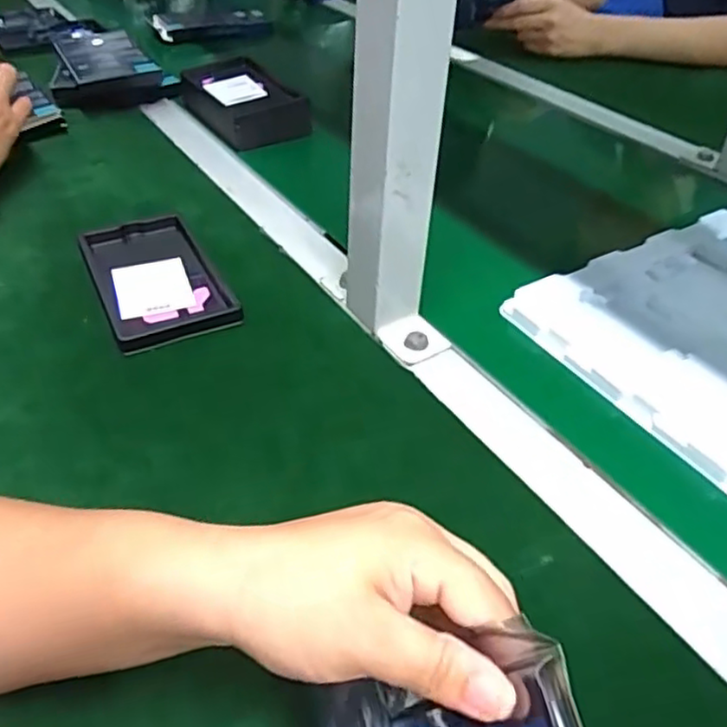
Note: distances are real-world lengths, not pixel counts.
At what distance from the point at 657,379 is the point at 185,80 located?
622 millimetres

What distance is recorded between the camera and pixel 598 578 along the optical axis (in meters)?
0.355

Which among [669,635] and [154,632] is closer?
[154,632]

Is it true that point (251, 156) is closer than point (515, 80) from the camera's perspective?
Yes

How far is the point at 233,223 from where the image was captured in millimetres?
589

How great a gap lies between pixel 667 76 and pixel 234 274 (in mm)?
770

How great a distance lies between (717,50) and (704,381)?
704 mm

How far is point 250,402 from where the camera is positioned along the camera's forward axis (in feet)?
1.426

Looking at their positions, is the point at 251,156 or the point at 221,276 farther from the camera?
the point at 251,156

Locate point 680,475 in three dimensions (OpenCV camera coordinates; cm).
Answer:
(19.5, 6.7, 43.5)

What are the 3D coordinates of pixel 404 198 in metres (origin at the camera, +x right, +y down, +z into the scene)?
(0.024, -0.108, 0.424)

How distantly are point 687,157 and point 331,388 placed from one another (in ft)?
1.739

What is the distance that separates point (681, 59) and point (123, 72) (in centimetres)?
76.8

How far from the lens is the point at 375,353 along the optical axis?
0.469m

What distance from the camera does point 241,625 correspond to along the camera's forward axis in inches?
9.02

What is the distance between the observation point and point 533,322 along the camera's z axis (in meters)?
0.497

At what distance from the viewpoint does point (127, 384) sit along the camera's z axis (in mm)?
437

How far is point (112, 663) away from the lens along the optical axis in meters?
0.263

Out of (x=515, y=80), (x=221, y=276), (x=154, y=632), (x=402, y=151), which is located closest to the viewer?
(x=154, y=632)

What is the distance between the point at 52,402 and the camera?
1.376 feet

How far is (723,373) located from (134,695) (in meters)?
0.409

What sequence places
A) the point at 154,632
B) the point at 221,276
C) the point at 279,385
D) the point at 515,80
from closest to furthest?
the point at 154,632
the point at 279,385
the point at 221,276
the point at 515,80

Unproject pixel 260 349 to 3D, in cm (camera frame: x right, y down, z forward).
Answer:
(-7.6, -1.3, 46.9)
